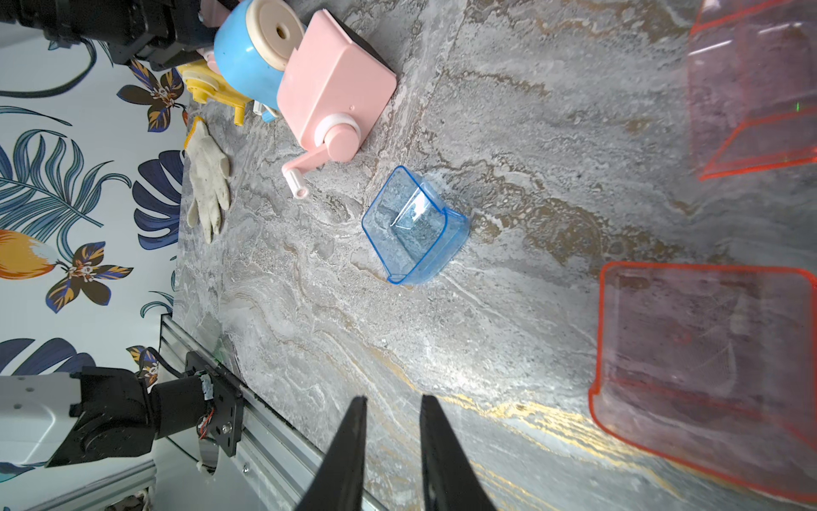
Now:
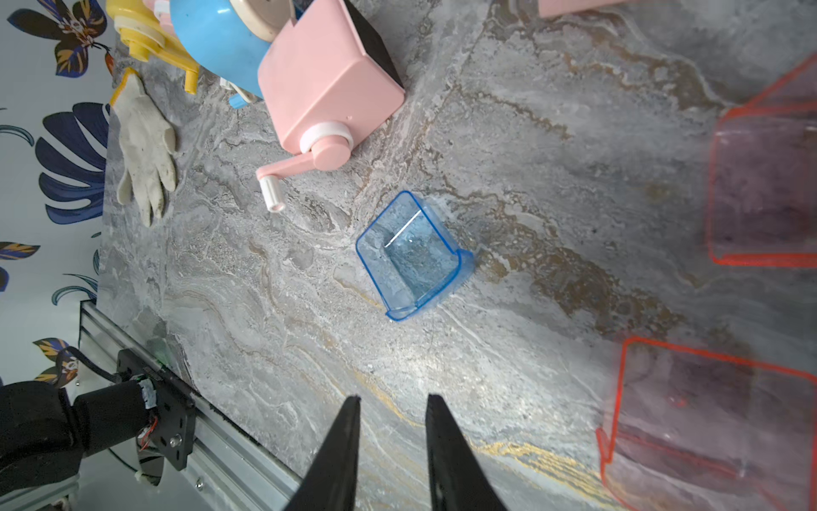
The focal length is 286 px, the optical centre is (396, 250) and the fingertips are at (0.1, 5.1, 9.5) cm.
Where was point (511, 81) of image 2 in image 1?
[491, 56]
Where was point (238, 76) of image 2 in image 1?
[263, 97]
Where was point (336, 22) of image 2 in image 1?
[327, 28]
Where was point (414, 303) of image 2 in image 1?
[414, 268]
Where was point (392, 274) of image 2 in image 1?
[399, 251]
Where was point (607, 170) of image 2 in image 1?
[585, 116]
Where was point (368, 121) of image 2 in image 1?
[369, 109]
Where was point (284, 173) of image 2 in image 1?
[304, 167]
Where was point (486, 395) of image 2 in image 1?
[489, 356]
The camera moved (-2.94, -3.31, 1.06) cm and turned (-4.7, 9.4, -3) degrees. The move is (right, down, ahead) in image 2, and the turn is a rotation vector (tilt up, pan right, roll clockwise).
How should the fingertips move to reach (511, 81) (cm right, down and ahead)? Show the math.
In image 1: (491, 56)
Lens distortion: small
With the camera's turn undone = (491, 56) rotated by (4.7, -9.4, 3) degrees = (456, 34)
Parallax in x = 456 - 511 = -55 px
Pixels from centre = 456 - 396 = 60 px
Depth = (focal length * move right - pixels from centre * move ahead) / parallax = (286 * (-2.94) - 60 * 1.06) / (-55) = (-840.84 - 63.6) / (-55) = -904.44 / (-55) = 16.4 cm
Right of the camera: about 6.7 cm
Down from the camera: about -9.0 cm
From the fingertips = (right, down, depth) - fingertips = (6.7, -9.0, 16.4) - (0.1, 5.1, 9.5) = (6.6, -14.1, 6.9) cm
If I closed now, would that point be between the fingertips? no
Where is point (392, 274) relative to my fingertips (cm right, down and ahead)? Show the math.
In image 1: (399, 251)
Lens distortion: small
With the camera's turn undone = (399, 251) rotated by (4.7, -9.4, 3) degrees = (352, 226)
Parallax in y = 226 - 274 = -48 px
Pixels from centre = 226 - 250 = -24 px
Depth = (focal length * move down - pixels from centre * move ahead) / parallax = (286 * (-3.31) - (-24) * 1.06) / (-48) = (-946.66 - (-25.44)) / (-48) = -921.22 / (-48) = 19.2 cm
Right of the camera = (x - centre x) * depth / focal length = (392 - 396) * 19.2 / 286 = -0.3 cm
Down from the camera = (y - centre y) * depth / focal length = (274 - 250) * 19.2 / 286 = 1.6 cm
From the fingertips = (right, down, depth) - fingertips = (-0.3, 1.6, 19.2) - (0.1, 5.1, 9.5) = (-0.4, -3.5, 9.7) cm
If I closed now, would that point be between the fingertips? no
